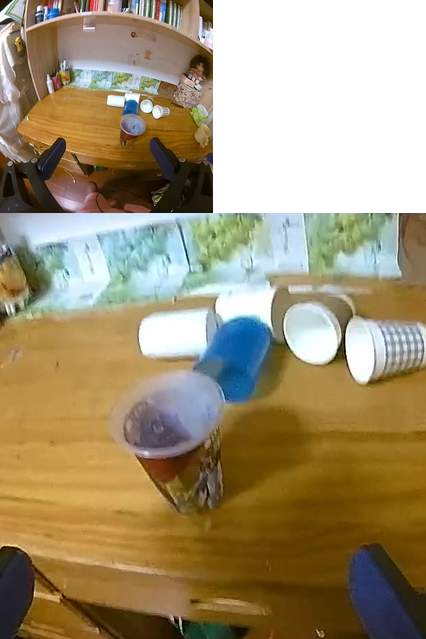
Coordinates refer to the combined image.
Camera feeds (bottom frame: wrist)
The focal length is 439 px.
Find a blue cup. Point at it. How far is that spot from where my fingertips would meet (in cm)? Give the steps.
Where the fingertips would meet: pixel (196, 550), depth ~ 12.9 cm
Blue cup: pixel (236, 358), depth ~ 45.5 cm
Forward = object depth - fingertip depth = 45.5 - 12.9 = 32.6 cm
Right of the fingertips ~ 4.4 cm
Down from the fingertips ~ -11.1 cm
Distance = sqrt(forward**2 + right**2 + down**2) = sqrt(32.6**2 + 4.4**2 + (-11.1)**2) = 34.7 cm
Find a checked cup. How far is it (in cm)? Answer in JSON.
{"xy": [388, 348], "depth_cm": 42.3}
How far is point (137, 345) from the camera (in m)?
0.610
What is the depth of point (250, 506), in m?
0.393
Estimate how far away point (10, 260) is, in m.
0.716
